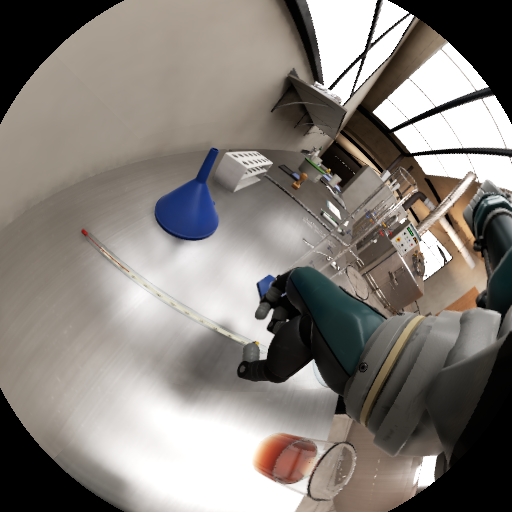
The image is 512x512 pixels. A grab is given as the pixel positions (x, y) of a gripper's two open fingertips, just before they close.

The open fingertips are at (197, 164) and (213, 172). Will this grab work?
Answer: Yes

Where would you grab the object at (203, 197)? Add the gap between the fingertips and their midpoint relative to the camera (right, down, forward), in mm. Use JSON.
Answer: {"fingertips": [[191, 164], [218, 175]], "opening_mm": 41, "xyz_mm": [-69, -116, 208]}

